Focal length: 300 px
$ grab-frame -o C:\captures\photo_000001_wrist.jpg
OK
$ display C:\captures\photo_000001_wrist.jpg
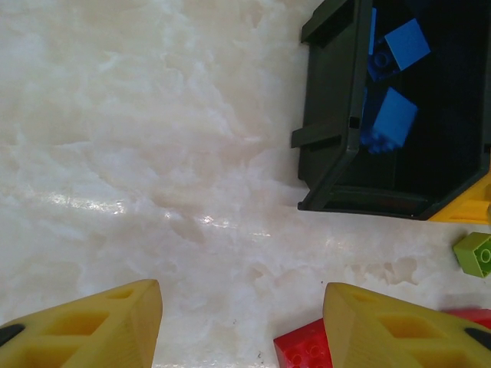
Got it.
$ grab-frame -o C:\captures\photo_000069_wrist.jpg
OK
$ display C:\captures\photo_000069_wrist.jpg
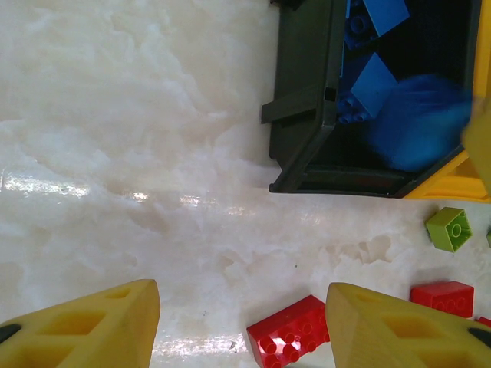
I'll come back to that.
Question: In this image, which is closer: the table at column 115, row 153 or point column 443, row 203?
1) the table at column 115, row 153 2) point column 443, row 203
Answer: 1)

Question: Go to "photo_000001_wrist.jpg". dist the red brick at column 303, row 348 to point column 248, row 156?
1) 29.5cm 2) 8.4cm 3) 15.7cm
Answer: 3)

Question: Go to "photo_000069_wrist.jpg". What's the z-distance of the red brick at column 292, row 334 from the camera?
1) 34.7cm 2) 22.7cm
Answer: 2)

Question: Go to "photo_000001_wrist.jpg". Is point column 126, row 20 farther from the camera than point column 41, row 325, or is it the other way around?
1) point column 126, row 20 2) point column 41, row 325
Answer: 1)

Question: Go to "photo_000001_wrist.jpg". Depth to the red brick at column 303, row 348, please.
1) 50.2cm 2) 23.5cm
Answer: 2)

